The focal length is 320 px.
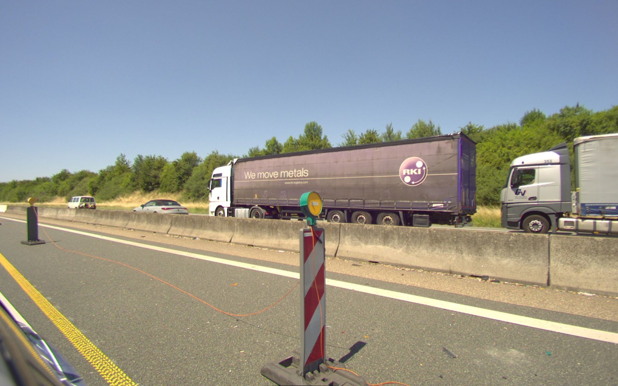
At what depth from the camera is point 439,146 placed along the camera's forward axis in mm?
12553

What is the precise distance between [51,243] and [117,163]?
77.1 metres

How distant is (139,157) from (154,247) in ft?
234

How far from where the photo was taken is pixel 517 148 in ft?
35.8

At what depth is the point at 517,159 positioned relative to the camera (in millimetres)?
10859

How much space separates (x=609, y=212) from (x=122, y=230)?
67.3 ft

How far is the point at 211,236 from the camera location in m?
10.7

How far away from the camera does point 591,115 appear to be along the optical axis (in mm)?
23909

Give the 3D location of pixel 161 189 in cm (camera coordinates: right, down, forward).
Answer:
(-2783, -40, 6244)

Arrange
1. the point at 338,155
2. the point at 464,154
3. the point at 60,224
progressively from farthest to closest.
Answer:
the point at 60,224 > the point at 338,155 > the point at 464,154

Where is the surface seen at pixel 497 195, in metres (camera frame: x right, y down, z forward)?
(6.75, 0.13, 11.21)

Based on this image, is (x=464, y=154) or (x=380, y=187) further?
(x=380, y=187)

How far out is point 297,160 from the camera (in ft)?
56.5

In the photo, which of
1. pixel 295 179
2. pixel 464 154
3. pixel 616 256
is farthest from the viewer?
pixel 295 179

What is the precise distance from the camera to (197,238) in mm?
11184

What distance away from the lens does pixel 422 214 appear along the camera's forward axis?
13443 millimetres

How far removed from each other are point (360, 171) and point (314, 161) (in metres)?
2.75

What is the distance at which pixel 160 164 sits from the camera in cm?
6540

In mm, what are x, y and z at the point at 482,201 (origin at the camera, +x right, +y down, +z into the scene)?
(6363, 339, 11494)

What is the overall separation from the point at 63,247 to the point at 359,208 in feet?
36.1

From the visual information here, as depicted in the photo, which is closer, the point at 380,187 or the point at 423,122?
the point at 380,187

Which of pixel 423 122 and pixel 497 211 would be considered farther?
pixel 423 122

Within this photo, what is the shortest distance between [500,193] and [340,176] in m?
6.70
